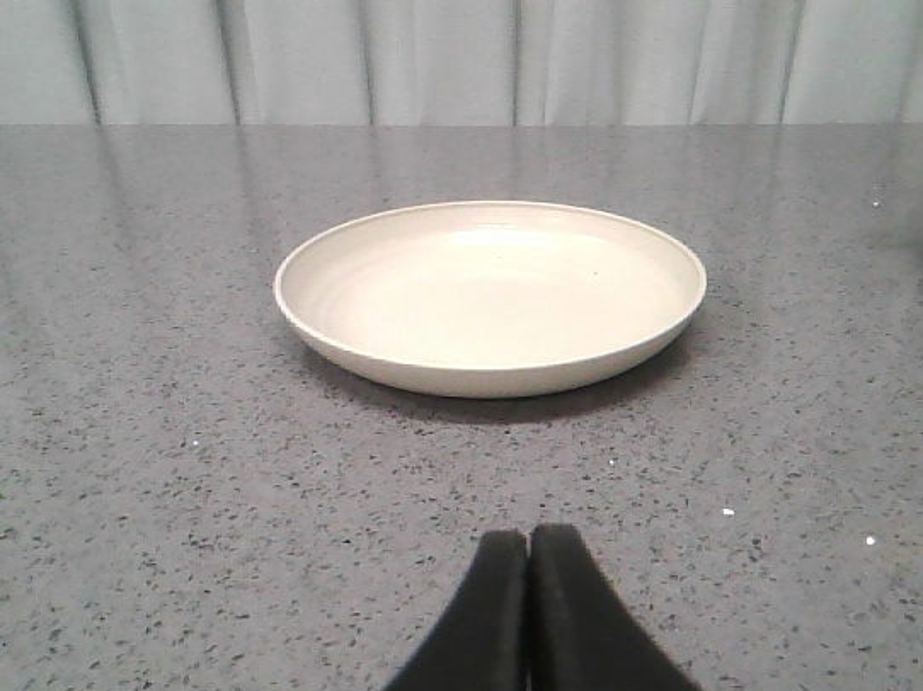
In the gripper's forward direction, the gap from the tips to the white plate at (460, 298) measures 30.2 centimetres.
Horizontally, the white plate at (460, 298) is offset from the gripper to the left.
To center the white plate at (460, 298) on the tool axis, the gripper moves 2.6 centimetres to the left and 4.7 centimetres down.
